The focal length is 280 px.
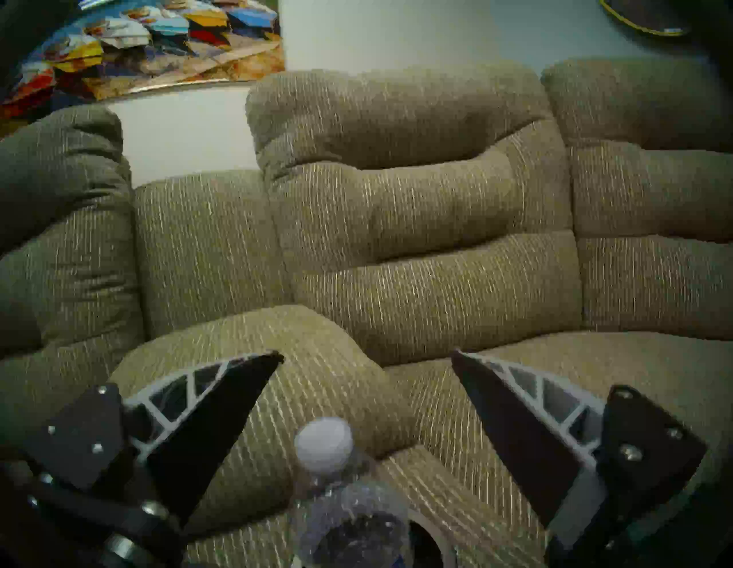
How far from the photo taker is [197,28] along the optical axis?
2.291 feet

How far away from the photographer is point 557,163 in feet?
1.775

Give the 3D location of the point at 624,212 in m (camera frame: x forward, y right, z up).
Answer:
(0.482, 0.537, 0.136)

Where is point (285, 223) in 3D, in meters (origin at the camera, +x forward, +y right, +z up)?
(0.577, -0.162, 0.116)

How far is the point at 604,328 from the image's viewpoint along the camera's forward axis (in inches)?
20.75

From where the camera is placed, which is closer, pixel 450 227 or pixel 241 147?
pixel 450 227

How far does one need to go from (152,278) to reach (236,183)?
277 millimetres

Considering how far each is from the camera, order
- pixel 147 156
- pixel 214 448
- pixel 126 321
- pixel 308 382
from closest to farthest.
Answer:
pixel 214 448, pixel 308 382, pixel 126 321, pixel 147 156

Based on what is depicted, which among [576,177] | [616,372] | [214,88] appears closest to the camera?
[616,372]

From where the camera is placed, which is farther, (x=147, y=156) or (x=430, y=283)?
(x=147, y=156)

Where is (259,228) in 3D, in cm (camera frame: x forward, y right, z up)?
(61.3, -23.1, 11.3)

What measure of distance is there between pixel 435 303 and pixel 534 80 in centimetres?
61.3

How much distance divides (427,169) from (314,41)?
0.749 metres

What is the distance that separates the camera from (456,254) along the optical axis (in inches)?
22.36

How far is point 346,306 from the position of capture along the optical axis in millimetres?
530

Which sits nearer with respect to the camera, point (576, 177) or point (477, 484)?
point (477, 484)

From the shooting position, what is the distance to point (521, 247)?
540 mm

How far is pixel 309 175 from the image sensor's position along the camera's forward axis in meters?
0.546

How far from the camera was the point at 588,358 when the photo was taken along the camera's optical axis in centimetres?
41.0

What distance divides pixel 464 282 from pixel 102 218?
26.72 inches

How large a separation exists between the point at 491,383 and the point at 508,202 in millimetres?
550

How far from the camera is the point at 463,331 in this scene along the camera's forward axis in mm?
523

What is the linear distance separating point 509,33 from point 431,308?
5.167ft
